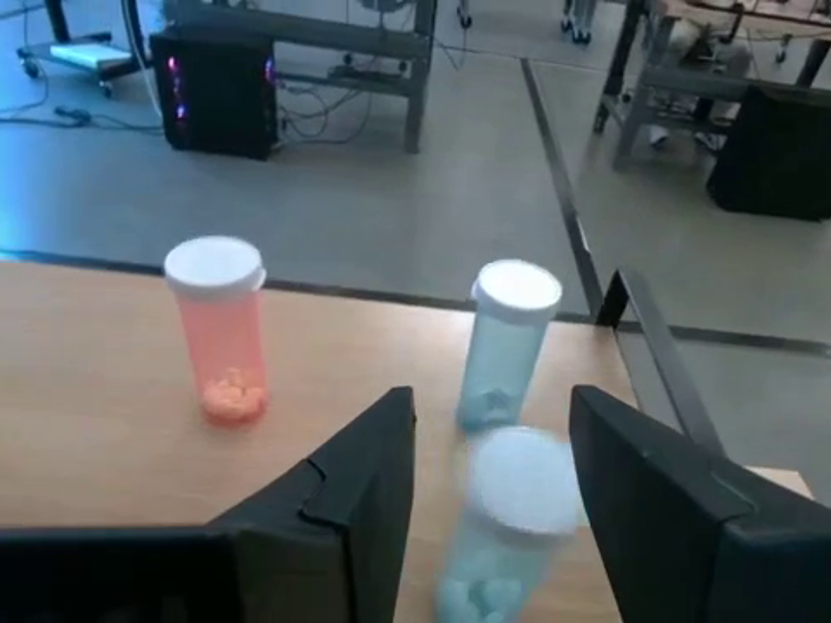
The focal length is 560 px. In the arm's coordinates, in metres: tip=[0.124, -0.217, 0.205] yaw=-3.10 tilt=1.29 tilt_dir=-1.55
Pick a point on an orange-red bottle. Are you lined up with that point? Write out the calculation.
Orange-red bottle: at (222, 355)
Going straight down, the gripper lands at: (458, 606)
Error right in the image ≈ -0.079 m
Error up in the image ≈ 0.056 m
Image right, in the arm's axes = (cos(yaw), sin(yaw)) = (cos(-3.10), sin(-3.10)) = (-0.999, -0.042)
Image up, in the arm's axes = (-sin(yaw), cos(yaw)) = (0.042, -0.999)
Move = error right × image right + error up × image up = -0.079 × (-0.999, -0.042) + 0.056 × (0.042, -0.999) = (0.081, -0.053) m
Goal = tip + move = (0.124, -0.217) + (0.081, -0.053) = (0.205, -0.270) m
Length of the move = √(0.081² + (-0.053)²) = 0.097 m
Lined up (within 0.02 m)? 0.097 ≥ 0.02, so no
